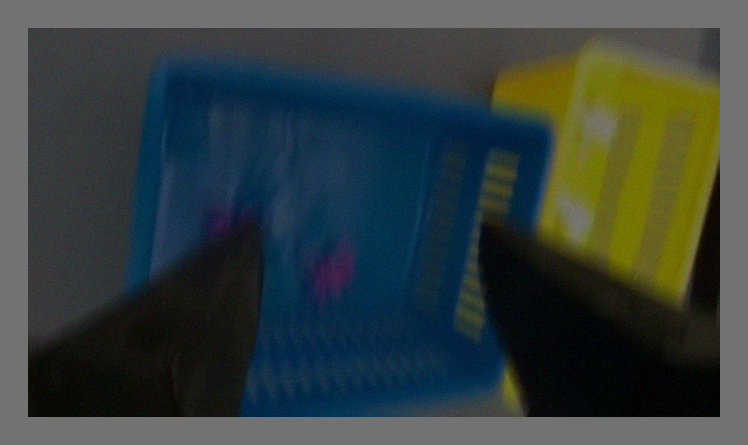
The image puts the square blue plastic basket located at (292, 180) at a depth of 219 mm.
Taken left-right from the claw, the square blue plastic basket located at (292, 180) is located 22 mm to the left.
